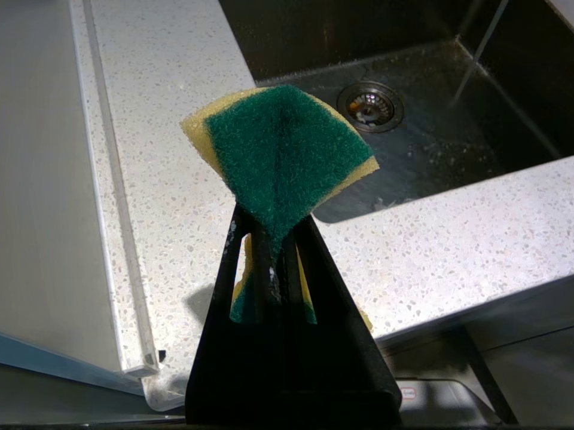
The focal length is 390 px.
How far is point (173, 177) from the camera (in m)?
0.360
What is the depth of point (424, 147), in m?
0.658
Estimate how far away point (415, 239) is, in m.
0.316
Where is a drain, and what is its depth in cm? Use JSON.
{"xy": [369, 105], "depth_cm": 69.8}
